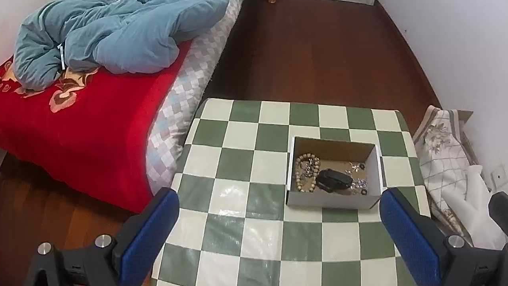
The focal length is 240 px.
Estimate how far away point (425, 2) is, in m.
1.296
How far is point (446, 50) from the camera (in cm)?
111.2
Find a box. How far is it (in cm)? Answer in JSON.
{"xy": [334, 153], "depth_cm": 52.0}
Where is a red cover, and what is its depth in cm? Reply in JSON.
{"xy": [84, 128], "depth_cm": 50.9}
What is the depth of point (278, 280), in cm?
37.0
